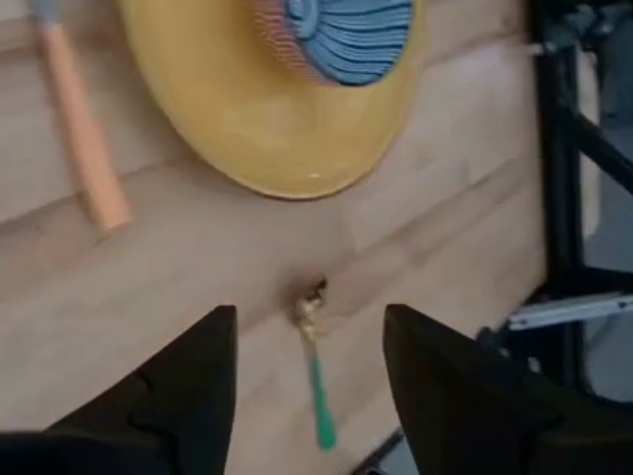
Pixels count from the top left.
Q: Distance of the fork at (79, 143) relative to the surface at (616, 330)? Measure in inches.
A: My estimate is 30.3 inches.
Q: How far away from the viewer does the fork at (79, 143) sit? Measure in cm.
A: That's 27.0 centimeters.
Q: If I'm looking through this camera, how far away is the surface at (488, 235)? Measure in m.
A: Its depth is about 0.607 meters.
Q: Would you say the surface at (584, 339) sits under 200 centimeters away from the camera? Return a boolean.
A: True
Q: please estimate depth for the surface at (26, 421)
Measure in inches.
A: It's 10.5 inches away.
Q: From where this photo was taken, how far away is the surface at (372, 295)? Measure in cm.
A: I'd say 47.2 centimeters.
